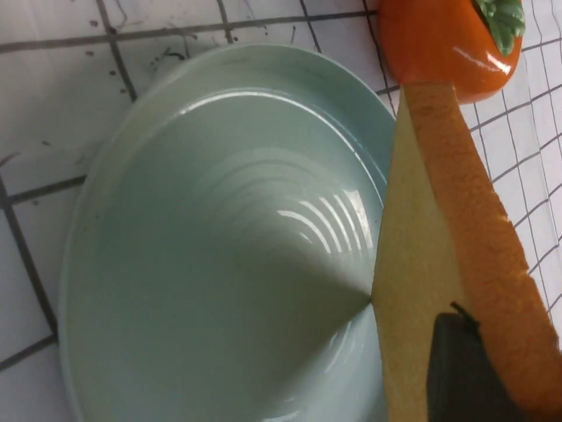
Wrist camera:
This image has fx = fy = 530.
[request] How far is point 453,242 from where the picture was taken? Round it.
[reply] Point 453,242 sits about 11 centimeters away.
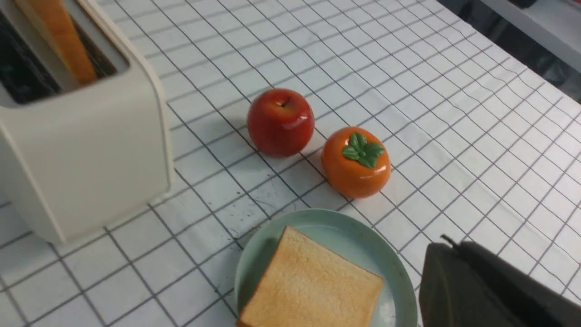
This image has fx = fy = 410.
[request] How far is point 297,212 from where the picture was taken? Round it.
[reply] Point 297,212 sits about 45 centimeters away.
